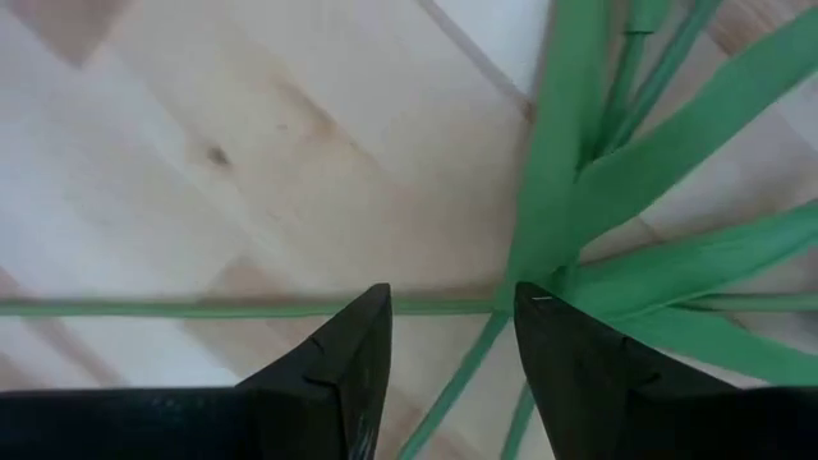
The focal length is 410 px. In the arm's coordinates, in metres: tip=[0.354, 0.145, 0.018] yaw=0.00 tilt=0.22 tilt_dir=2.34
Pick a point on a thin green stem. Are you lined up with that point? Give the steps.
Thin green stem: at (492, 327)
Spot straight below the gripper: (459, 278)
Offset right in the picture ≈ 0.010 m
Offset up in the picture ≈ -0.016 m
Picture right, in the arm's axes = (cos(yaw), sin(yaw)) = (cos(0.00), sin(0.00)) = (1.000, 0.000)
Picture up, in the arm's axes = (-sin(yaw), cos(yaw)) = (0.000, 1.000)
Move = offset right * picture right + offset up * picture up = 0.010 * (1.000, 0.000) + (-0.016) * (0.000, 1.000) = (0.010, -0.016) m
New position = tip + move = (0.354, 0.145) + (0.010, -0.016) = (0.364, 0.129) m
Distance to move = sqrt(0.010^2 + (-0.016)^2) = 0.019 m
Lined up (within 0.02 m)? 0.019 < 0.02, so yes
